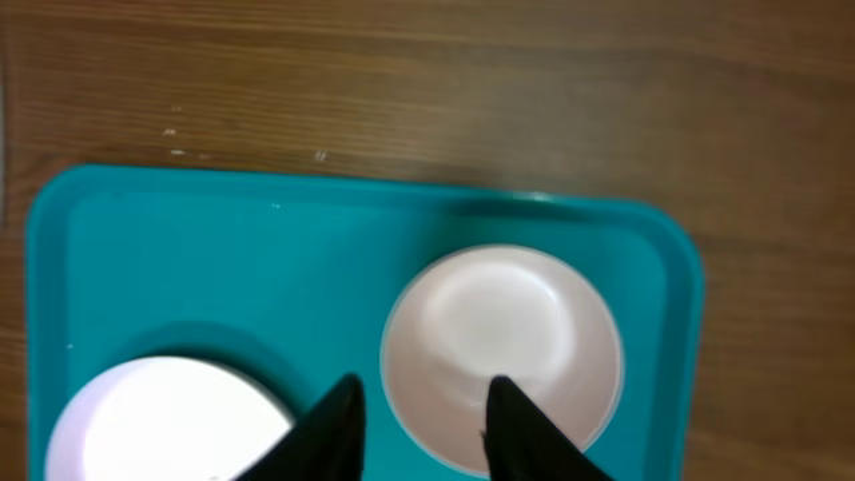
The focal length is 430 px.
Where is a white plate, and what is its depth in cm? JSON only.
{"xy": [500, 313], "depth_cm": 25.5}
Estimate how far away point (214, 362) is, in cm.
28.7
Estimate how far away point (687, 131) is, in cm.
24.4
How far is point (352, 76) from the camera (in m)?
0.26
